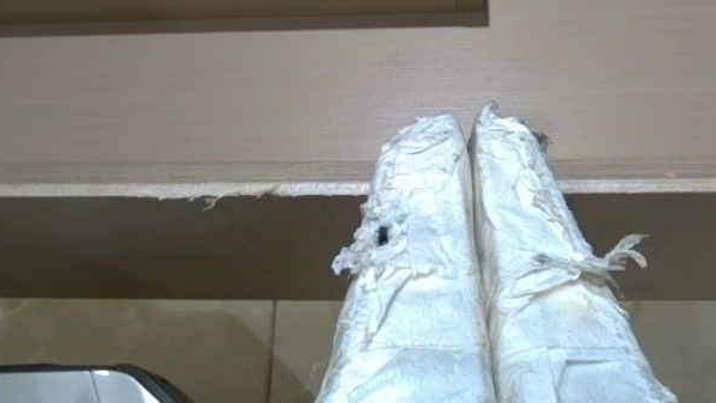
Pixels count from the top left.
Need to know the nearer one: the point at (264,144) or the point at (213,353).
A. the point at (213,353)
B. the point at (264,144)
B
What's the distance to the point at (273,383) from the camera position?
A. 120.6 in
B. 59.3 in
C. 29.2 in
D. 14.4 in
C
Who's closer to the camera, the point at (17,322) or the point at (705,99)?
A. the point at (17,322)
B. the point at (705,99)
B
Please estimate how far the point at (264,144) lies from the point at (170,215).
A. 16.9 in
B. 71.6 in
C. 8.2 in
D. 34.8 in
C
I'd like the distance from the camera to the point at (170,215).
A. 29.3 in
B. 64.5 in
C. 141.8 in
D. 13.3 in
D
